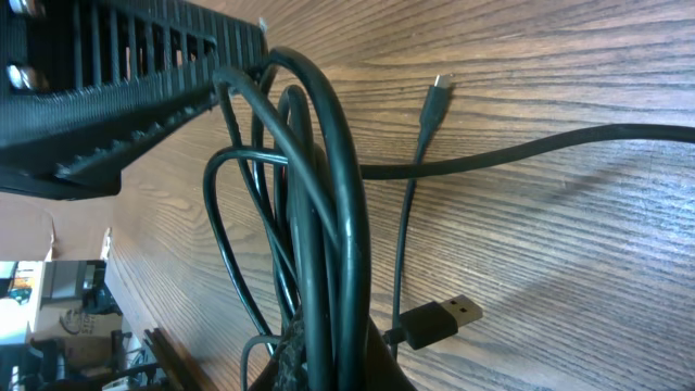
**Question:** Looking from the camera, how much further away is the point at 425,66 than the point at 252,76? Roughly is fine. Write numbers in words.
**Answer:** twelve centimetres

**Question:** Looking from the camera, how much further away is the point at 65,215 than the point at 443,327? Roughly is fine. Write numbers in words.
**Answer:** sixty-four centimetres

